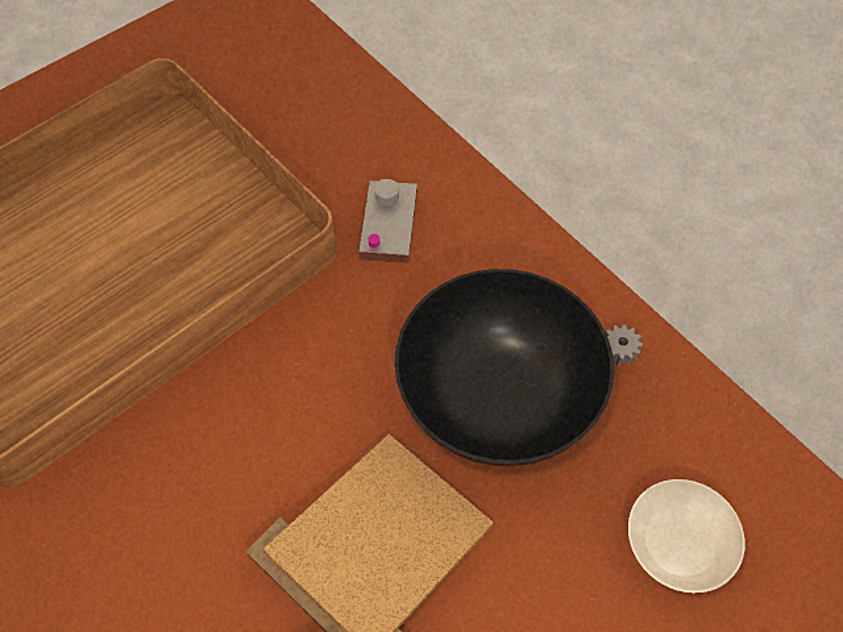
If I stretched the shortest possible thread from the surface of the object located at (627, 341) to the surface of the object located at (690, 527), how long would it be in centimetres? 11.3
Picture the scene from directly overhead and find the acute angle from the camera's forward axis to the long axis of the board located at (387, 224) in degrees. 7
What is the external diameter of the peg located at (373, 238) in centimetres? 1.1
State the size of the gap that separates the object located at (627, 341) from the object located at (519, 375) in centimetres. 2.9
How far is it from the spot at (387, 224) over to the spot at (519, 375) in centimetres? 19.3
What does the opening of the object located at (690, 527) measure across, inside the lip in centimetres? 8.4
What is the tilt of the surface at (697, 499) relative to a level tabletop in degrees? 44
